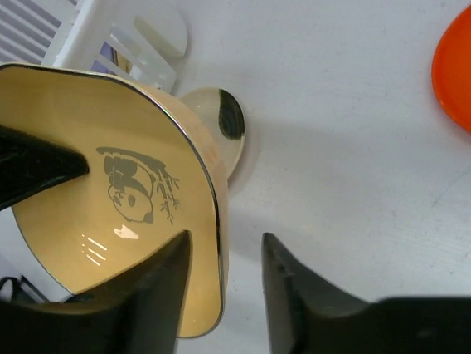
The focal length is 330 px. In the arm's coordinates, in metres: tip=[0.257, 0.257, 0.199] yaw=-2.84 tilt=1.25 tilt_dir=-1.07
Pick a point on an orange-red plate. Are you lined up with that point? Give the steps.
Orange-red plate: at (468, 61)
Where the gripper would land if lowered vertically: (334, 274)
Gap right in the image ≈ 0.132 m
Gap up in the image ≈ 0.169 m
Image right, in the arm's axes = (cos(yaw), sin(yaw)) = (cos(-2.84), sin(-2.84)) = (-0.955, -0.297)
Image up, in the arm's axes = (-sin(yaw), cos(yaw)) = (0.297, -0.955)
Move = gap right * image right + gap up * image up = 0.132 * (-0.955, -0.297) + 0.169 * (0.297, -0.955) = (-0.076, -0.201) m
New position = tip + move = (0.257, 0.257) + (-0.076, -0.201) = (0.181, 0.056) m
Distance to move = sqrt((-0.076)^2 + (-0.201)^2) = 0.215 m
Lined up (within 0.02 m)? 0.215 >= 0.02, so no
